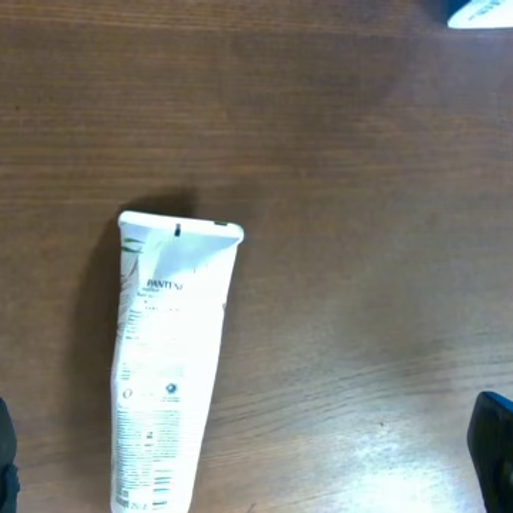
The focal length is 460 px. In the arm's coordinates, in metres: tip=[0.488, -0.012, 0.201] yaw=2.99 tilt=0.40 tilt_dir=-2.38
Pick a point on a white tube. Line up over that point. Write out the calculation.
White tube: pixel (178, 250)
Going straight down, the gripper lands at: (165, 274)
Error right in the image ≈ 0.008 m
Error up in the image ≈ 0.013 m
Image right, in the arm's axes = (cos(yaw), sin(yaw)) = (cos(2.99), sin(2.99)) = (-0.989, 0.151)
Image up, in the arm's axes = (-sin(yaw), cos(yaw)) = (-0.151, -0.989)
Move = error right · image right + error up · image up = 0.008 · (-0.989, 0.151) + 0.013 · (-0.151, -0.989) = (-0.010, -0.012) m
Goal = tip + move = (0.488, -0.012) + (-0.010, -0.012) = (0.478, -0.024) m
Length of the move = √((-0.010)² + (-0.012)²) = 0.016 m
Lined up before moving (within 0.02 m)? 0.016 < 0.02, so yes
